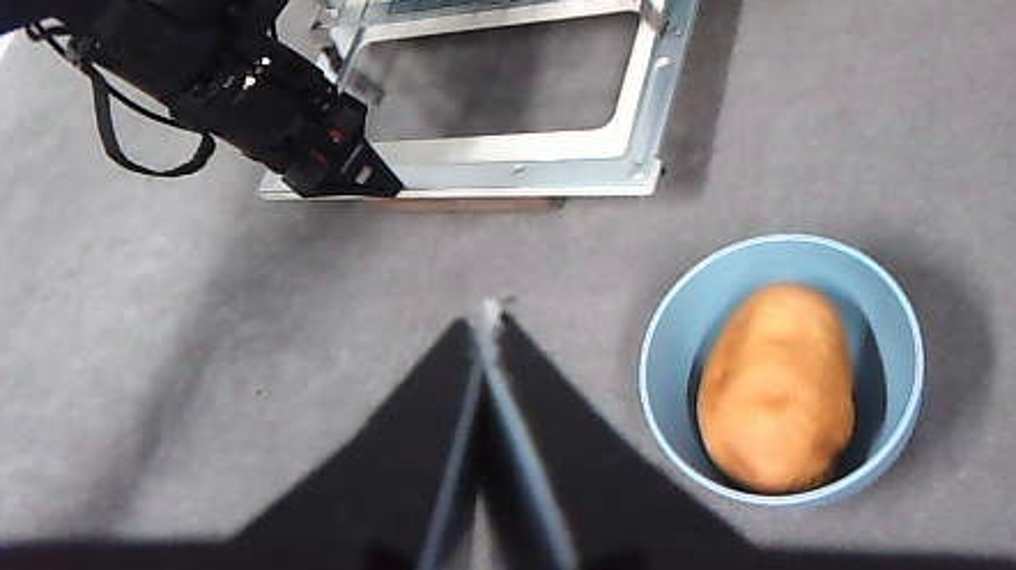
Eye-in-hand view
Between the orange-brown potato and the image centre, which has the smaller pixel x-coordinate, the object or the centre?
The centre
Taking x to grow rightward, would the offset dx = x_object - x_centre for the orange-brown potato be positive or negative?
Positive
If the photo were rotated a quarter turn clockwise, would the blue bowl located at (883, 339) end up nearer the bottom or top?
Bottom
